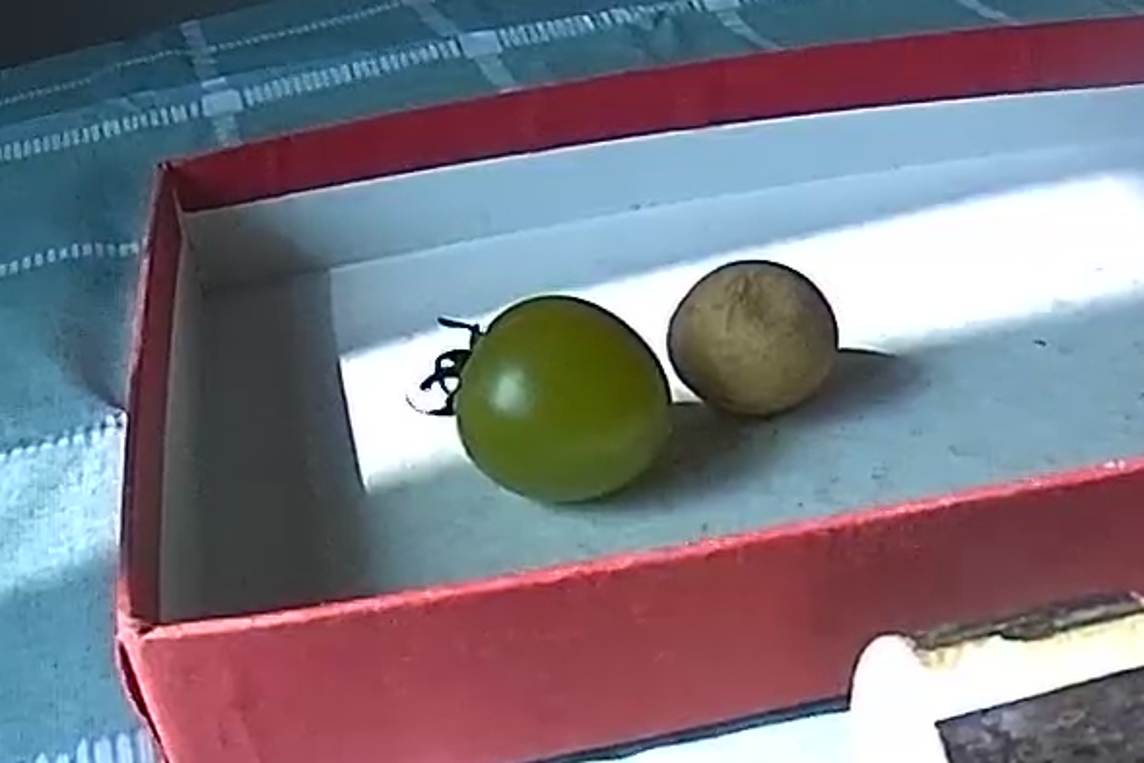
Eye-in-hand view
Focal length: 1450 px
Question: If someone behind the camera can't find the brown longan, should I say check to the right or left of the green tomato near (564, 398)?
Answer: right

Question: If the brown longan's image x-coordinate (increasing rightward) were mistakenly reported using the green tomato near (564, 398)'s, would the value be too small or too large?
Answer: too small

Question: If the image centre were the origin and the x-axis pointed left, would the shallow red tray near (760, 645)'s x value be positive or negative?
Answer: negative

